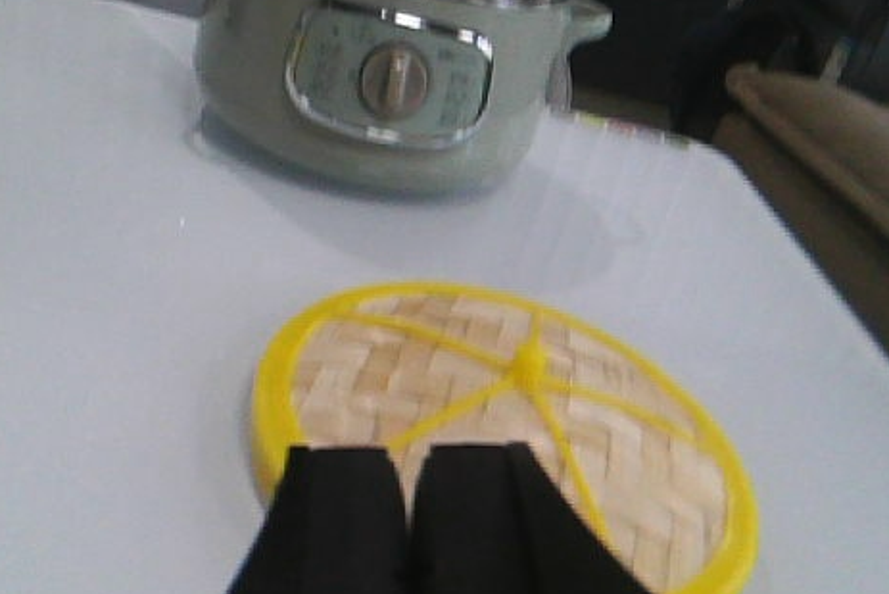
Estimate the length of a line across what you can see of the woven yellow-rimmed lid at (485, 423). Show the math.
Actual span ~ 21.7 cm
Edge pixels: (265, 355), (754, 508)
Span in the image = sqrt((754 - 265)**2 + (508 - 355)**2) = 512 px
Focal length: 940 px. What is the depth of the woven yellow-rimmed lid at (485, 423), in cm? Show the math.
Depth = focal length * actual span / span in the image = 940 * 21.7 / 512 = 39.8 cm
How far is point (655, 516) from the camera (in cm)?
36.9
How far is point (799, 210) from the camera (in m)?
1.43
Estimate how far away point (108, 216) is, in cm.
51.9
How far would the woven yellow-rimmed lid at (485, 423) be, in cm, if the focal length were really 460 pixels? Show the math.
Depth = focal length * actual span / span in the image = 460 * 21.7 / 512 = 19.5 cm
